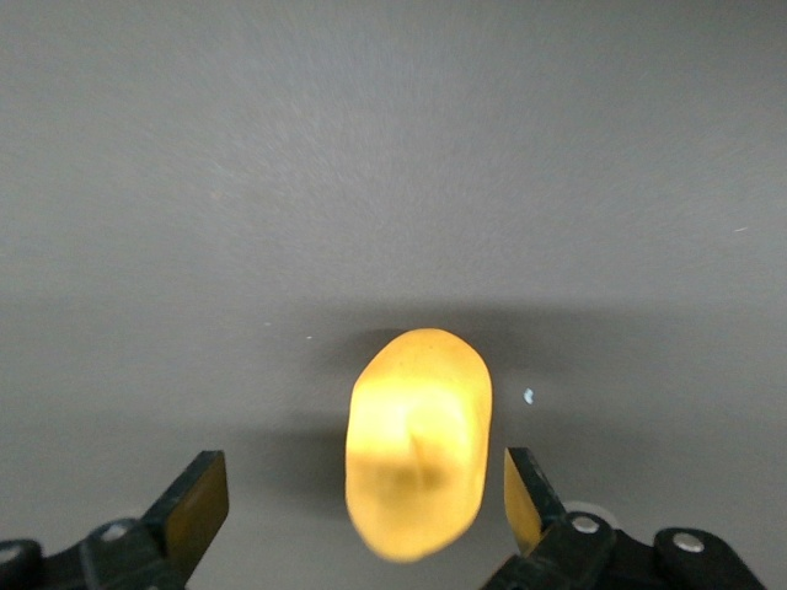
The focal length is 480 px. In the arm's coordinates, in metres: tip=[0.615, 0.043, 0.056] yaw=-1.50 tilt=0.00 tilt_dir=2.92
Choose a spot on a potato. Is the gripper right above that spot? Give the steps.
Potato: pixel (419, 443)
Where the gripper would land: (368, 473)
Error right in the image ≈ 0.019 m
Error up in the image ≈ 0.012 m
Image right, in the arm's axes = (cos(yaw), sin(yaw)) = (cos(-1.50), sin(-1.50)) = (0.071, -0.997)
Image up, in the arm's axes = (-sin(yaw), cos(yaw)) = (0.997, 0.071)
Move = error right · image right + error up · image up = 0.019 · (0.071, -0.997) + 0.012 · (0.997, 0.071) = (0.013, -0.018) m
New position = tip + move = (0.615, 0.043) + (0.013, -0.018) = (0.628, 0.025) m
Distance to move = √(0.013² + (-0.018)²) = 0.022 m
Lined up (within 0.02 m)? 0.022 ≥ 0.02, so no
